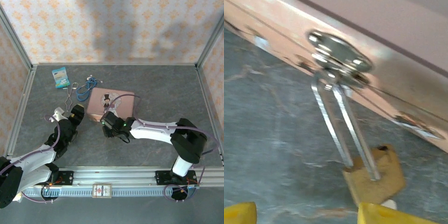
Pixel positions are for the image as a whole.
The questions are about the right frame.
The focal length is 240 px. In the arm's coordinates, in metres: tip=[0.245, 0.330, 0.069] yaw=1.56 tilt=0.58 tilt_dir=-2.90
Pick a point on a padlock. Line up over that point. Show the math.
Padlock: pixel (373, 176)
Spot straight below the gripper: (321, 191)
Offset right in the image ≈ 0.029 m
Offset up in the image ≈ 0.011 m
Image right, in the arm's axes = (cos(yaw), sin(yaw)) = (cos(1.56), sin(1.56)) = (0.011, 1.000)
Image up, in the arm's axes = (-sin(yaw), cos(yaw)) = (-1.000, 0.011)
Move = offset right · image right + offset up · image up = 0.029 · (0.011, 1.000) + 0.011 · (-1.000, 0.011) = (-0.011, 0.029) m
Goal = tip + move = (0.245, 0.330) + (-0.011, 0.029) = (0.234, 0.359) m
Distance to move = √((-0.011)² + 0.029²) = 0.031 m
Lined up to begin with (within 0.02 m)? 0.031 ≥ 0.02, so no
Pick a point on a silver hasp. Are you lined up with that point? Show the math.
Silver hasp: pixel (339, 50)
Spot straight below the gripper: (321, 191)
Offset right in the image ≈ 0.014 m
Offset up in the image ≈ 0.058 m
Image right, in the arm's axes = (cos(yaw), sin(yaw)) = (cos(1.56), sin(1.56)) = (0.011, 1.000)
Image up, in the arm's axes = (-sin(yaw), cos(yaw)) = (-1.000, 0.011)
Move = offset right · image right + offset up · image up = 0.014 · (0.011, 1.000) + 0.058 · (-1.000, 0.011) = (-0.058, 0.015) m
Goal = tip + move = (0.245, 0.330) + (-0.058, 0.015) = (0.187, 0.345) m
Distance to move = √((-0.058)² + 0.015²) = 0.060 m
Lined up (within 0.02 m)? 0.060 ≥ 0.02, so no
